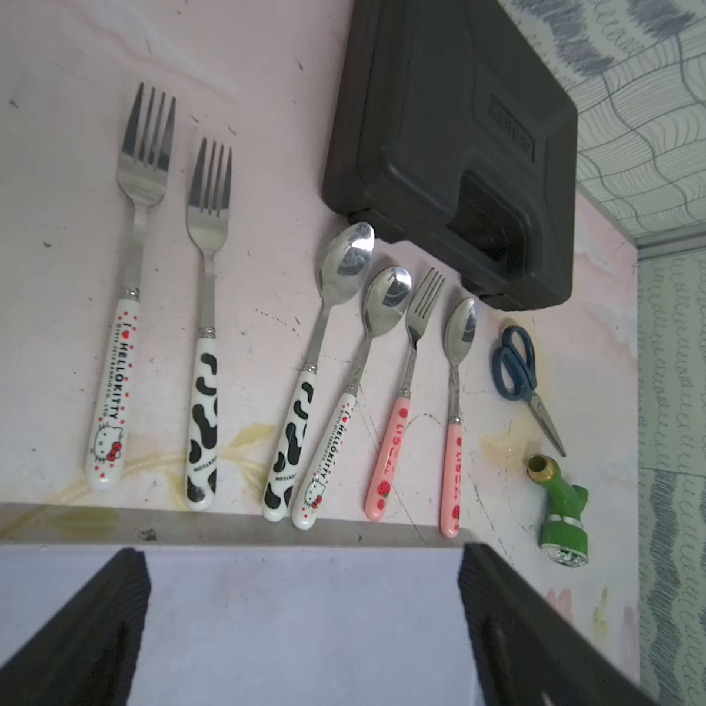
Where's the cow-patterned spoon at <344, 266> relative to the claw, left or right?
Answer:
right
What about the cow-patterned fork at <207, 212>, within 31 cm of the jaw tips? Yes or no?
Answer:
yes
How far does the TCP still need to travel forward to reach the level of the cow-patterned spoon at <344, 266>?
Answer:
194 mm
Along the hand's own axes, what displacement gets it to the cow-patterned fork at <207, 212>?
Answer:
left 56 mm, up 50 mm, forward 171 mm
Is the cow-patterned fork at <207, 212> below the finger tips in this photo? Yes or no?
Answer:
no
